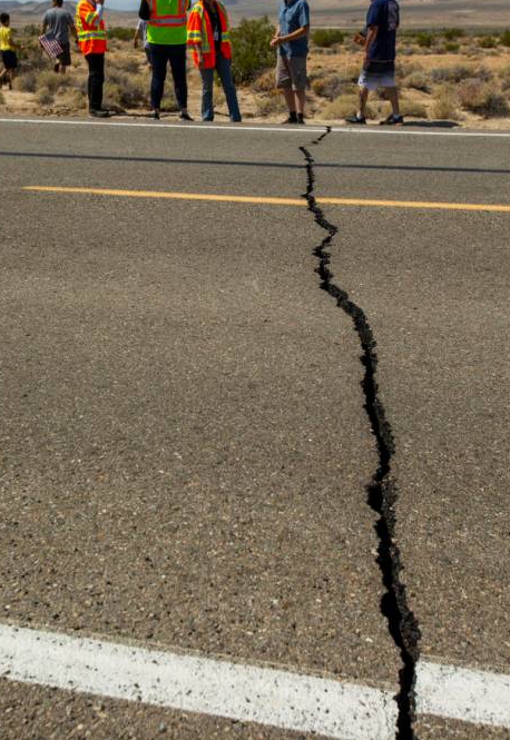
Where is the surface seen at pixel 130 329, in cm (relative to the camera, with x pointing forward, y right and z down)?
(397, -60, -19)

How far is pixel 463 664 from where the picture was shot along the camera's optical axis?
2.03 m

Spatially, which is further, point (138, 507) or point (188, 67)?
point (188, 67)

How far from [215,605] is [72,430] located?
1.13 m

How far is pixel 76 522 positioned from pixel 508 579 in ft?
4.25

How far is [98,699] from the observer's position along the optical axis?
1.92m

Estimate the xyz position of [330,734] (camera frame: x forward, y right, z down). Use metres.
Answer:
(1.83, 0.17, 0.82)

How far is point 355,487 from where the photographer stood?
108 inches

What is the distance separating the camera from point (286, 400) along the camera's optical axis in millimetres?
3334

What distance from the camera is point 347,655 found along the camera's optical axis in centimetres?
205

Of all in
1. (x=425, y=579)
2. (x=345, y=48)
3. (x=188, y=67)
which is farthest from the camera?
(x=345, y=48)

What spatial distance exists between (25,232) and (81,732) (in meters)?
4.15

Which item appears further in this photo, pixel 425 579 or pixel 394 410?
pixel 394 410

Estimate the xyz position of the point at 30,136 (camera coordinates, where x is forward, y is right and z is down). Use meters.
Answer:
(8.92, -2.44, -2.54)

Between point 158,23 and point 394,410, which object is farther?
point 158,23

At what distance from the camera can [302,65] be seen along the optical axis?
1049 cm

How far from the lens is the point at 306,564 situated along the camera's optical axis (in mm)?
2369

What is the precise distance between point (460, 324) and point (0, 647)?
2752 millimetres

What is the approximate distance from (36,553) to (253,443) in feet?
3.02

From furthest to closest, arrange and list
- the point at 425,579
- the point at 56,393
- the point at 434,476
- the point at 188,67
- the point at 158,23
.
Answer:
the point at 188,67
the point at 158,23
the point at 56,393
the point at 434,476
the point at 425,579

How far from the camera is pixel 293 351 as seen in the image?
3759mm

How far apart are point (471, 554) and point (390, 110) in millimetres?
12132

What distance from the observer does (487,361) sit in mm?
3685
